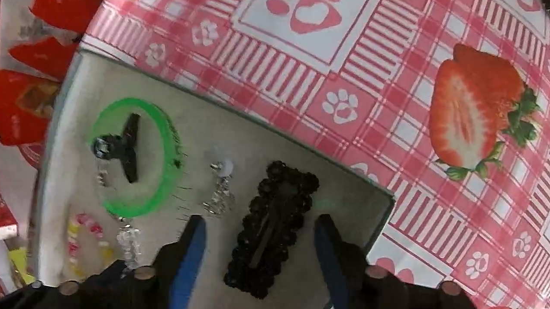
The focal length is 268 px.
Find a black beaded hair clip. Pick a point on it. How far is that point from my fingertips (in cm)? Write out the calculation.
Where the fingertips would meet: at (261, 228), depth ≈ 12.9 cm
Black beaded hair clip: at (270, 232), depth ≈ 13.8 cm
Ahead = object depth - fingertip depth = 13.8 - 12.9 = 0.9 cm
Right of the fingertips ≈ 0.5 cm
Down from the fingertips ≈ 0.5 cm
Distance = √(ahead² + right² + down²) = √(0.9² + 0.5² + 0.5²) = 1.1 cm
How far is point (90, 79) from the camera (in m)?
0.17
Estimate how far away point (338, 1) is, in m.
0.14
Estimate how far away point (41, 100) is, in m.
0.35
